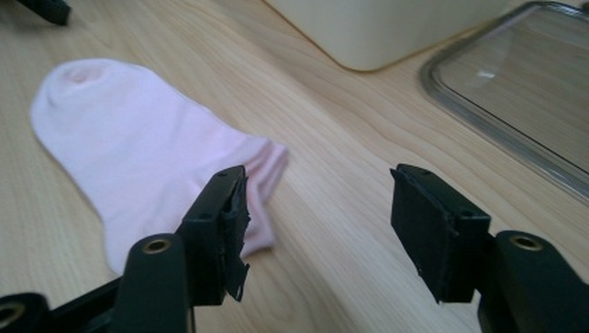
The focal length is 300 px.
**checking depth order, the spot at column 452, row 261 or the spot at column 388, row 210 nearer the camera?**
The spot at column 452, row 261.

**Which is the far one, the spot at column 453, row 269 or the spot at column 61, row 189?**
The spot at column 61, row 189.

**What's the distance to the spot at column 81, row 311 from the camera position (cm)?**
6.1 cm.

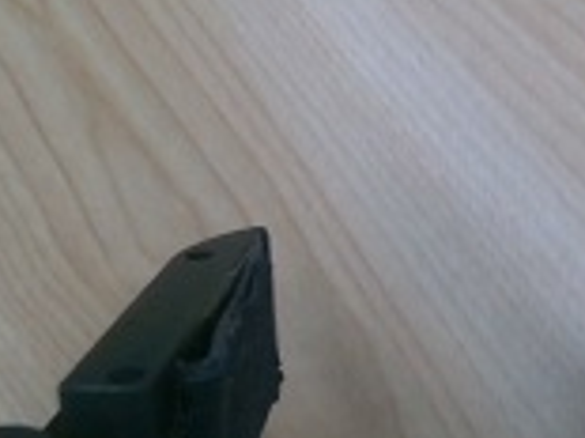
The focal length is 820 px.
**checking depth order, the spot at column 77, row 62 or the spot at column 534, row 413 nearer the camera?**
The spot at column 534, row 413.

**What's the distance to the spot at column 303, row 303 from the camera position (cm)?**
12.4 cm.

